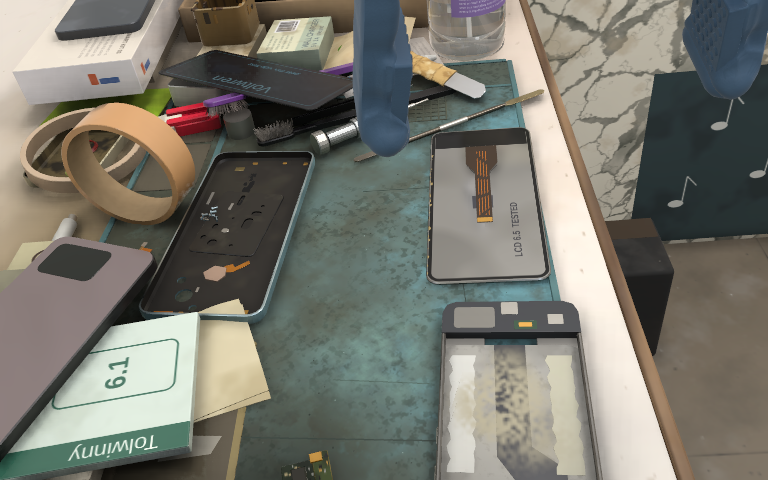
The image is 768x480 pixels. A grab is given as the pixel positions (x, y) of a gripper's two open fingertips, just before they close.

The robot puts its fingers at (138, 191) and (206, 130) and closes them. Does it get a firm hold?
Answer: Yes

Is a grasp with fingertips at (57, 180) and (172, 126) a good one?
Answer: Yes

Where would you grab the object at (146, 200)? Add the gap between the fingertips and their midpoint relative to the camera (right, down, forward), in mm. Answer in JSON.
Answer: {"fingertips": [[148, 179], [181, 134]], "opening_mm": 50, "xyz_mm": [-141, -54, 460]}

